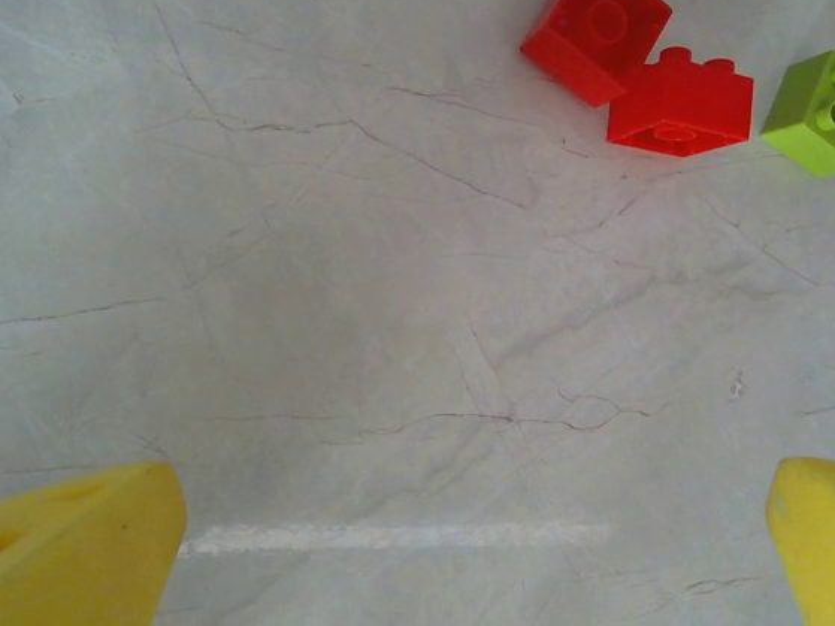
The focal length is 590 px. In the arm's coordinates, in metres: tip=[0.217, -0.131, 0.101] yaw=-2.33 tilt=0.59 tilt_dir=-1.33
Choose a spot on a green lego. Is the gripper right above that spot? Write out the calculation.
Green lego: at (829, 111)
Where the gripper would land: (374, 397)
Error right in the image ≈ 0.147 m
Error up in the image ≈ 0.090 m
Image right, in the arm's axes = (cos(yaw), sin(yaw)) = (cos(-2.33), sin(-2.33)) = (-0.688, -0.725)
Image up, in the arm's axes = (-sin(yaw), cos(yaw)) = (0.725, -0.688)
Move = error right · image right + error up · image up = 0.147 · (-0.688, -0.725) + 0.090 · (0.725, -0.688) = (-0.036, -0.168) m
New position = tip + move = (0.217, -0.131) + (-0.036, -0.168) = (0.181, -0.299) m
Length of the move = √((-0.036)² + (-0.168)²) = 0.172 m
Lined up (within 0.02 m)? 0.172 ≥ 0.02, so no
